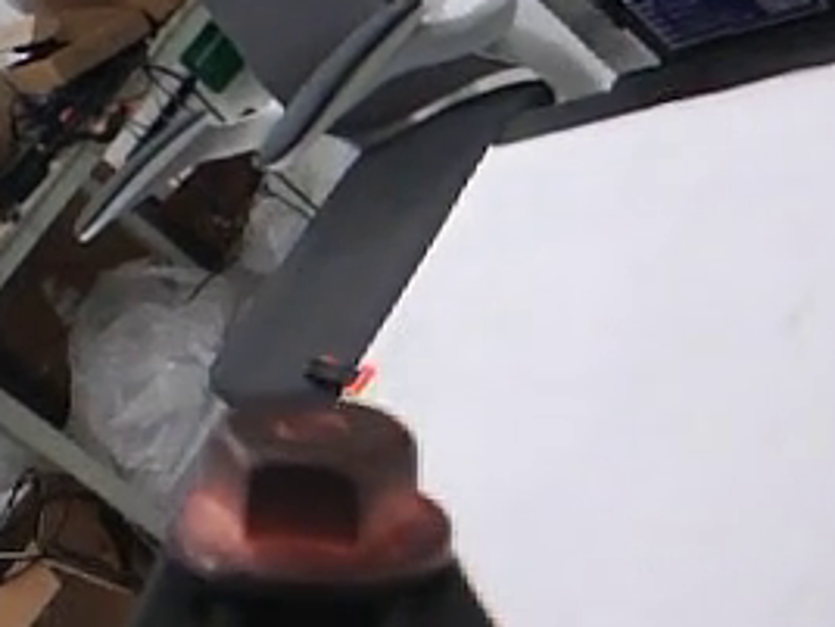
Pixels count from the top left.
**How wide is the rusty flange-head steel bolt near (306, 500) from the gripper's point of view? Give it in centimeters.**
roughly 1.7 centimeters

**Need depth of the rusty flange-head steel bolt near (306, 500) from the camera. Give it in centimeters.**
roughly 10.2 centimeters

